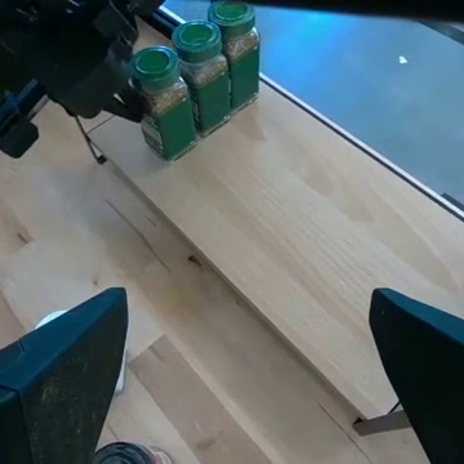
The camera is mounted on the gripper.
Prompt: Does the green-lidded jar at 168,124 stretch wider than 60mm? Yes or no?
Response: No.

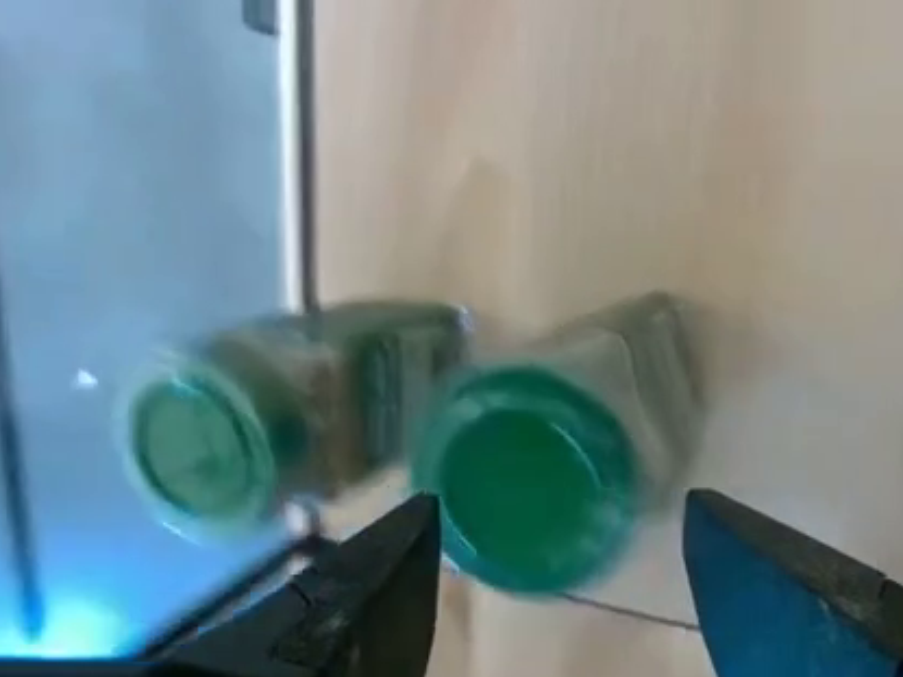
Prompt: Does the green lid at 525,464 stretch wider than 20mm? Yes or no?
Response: Yes.

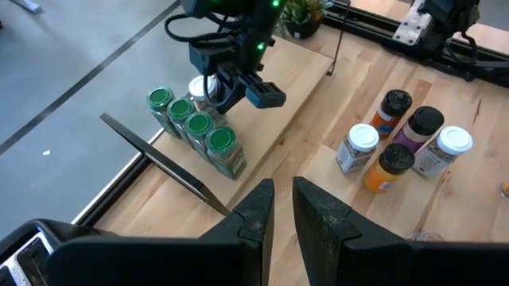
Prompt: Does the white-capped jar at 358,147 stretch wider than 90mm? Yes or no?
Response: No.

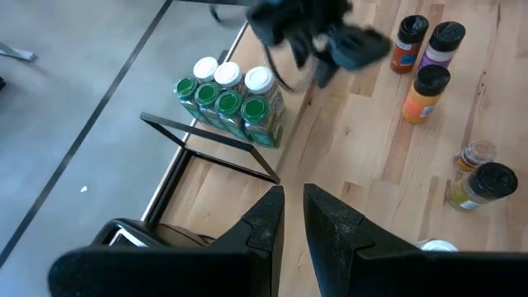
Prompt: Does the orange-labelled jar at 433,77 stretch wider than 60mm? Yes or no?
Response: No.

